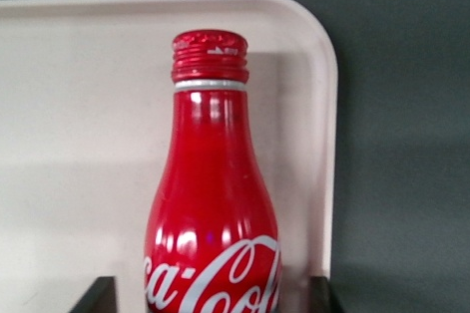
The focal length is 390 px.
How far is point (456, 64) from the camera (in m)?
0.168
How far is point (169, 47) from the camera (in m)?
0.184
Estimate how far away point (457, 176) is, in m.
0.170
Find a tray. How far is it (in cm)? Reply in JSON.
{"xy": [40, 99], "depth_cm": 19.4}
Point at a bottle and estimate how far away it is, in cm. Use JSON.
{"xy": [213, 253], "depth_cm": 12.7}
